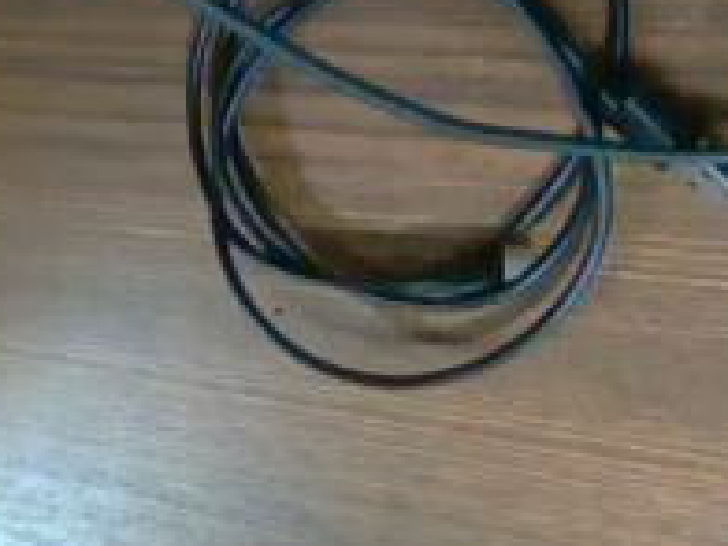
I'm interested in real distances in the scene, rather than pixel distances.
**Kindly provide the distance between the spot at pixel x=228, y=243 and the spot at pixel x=622, y=150. Roughly is fine.**
11cm

**Kindly provide the distance between the spot at pixel x=351, y=284 and the spot at pixel x=53, y=332. Roughly is fine.**
11cm

**Kindly provide the distance between the spot at pixel x=711, y=27 and the spot at pixel x=659, y=507. Roughly is fine.**
11cm

**Camera distance of the spot at pixel x=351, y=284? Roughly is fine.**
32cm

**Seen from the camera, which is farther off, the spot at pixel x=659, y=507 or the spot at pixel x=53, y=332?**
The spot at pixel x=53, y=332

**How far away from the viewer does the spot at pixel x=711, y=27 sit? Roughly is fine.**
27cm

